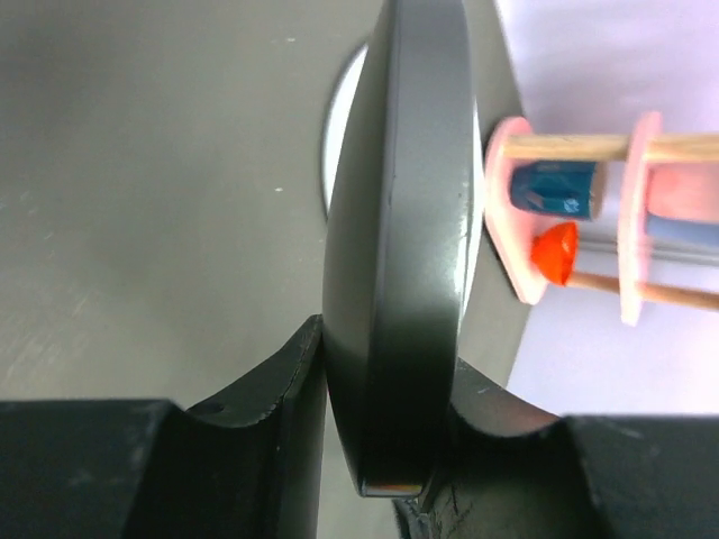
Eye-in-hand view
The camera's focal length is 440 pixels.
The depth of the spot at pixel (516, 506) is 4.6 centimeters.
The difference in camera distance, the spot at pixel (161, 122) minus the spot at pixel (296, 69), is -7.1 centimeters.
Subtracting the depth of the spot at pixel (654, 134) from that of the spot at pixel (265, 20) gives -19.2 centimeters.
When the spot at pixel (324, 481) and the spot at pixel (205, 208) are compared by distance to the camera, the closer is the spot at pixel (205, 208).
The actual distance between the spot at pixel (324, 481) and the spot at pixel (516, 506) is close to 42.5 centimeters.
